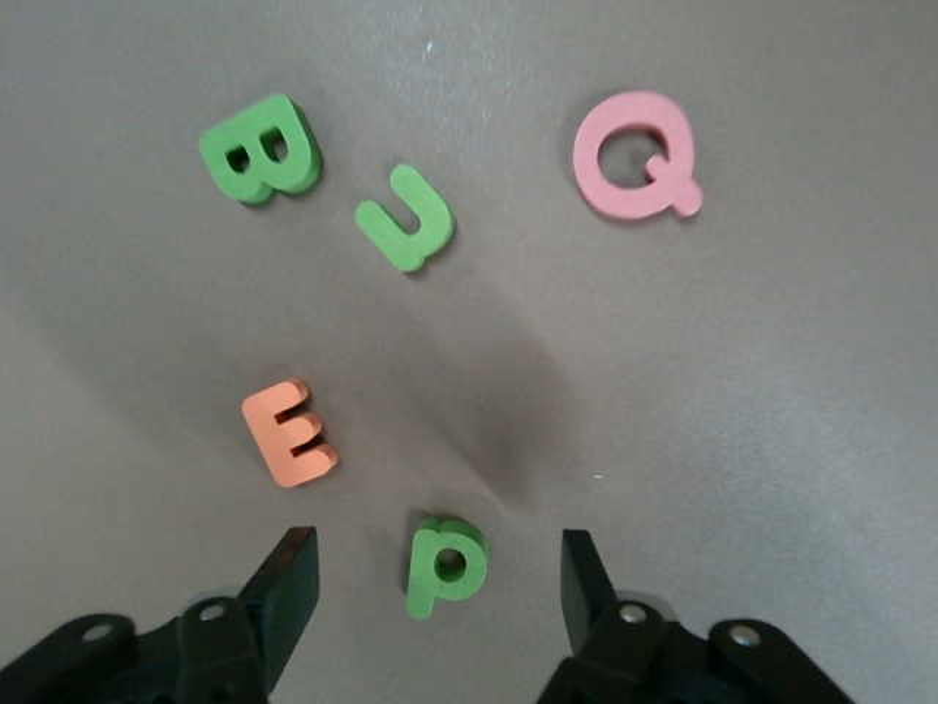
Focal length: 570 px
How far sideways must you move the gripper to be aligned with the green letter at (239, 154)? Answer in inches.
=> left: 2.3 inches
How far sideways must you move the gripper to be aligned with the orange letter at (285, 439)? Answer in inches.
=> left: 1.9 inches
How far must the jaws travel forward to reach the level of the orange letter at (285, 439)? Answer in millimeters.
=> about 17 millimeters
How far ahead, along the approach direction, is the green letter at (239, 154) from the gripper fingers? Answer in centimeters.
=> about 1.5 centimeters
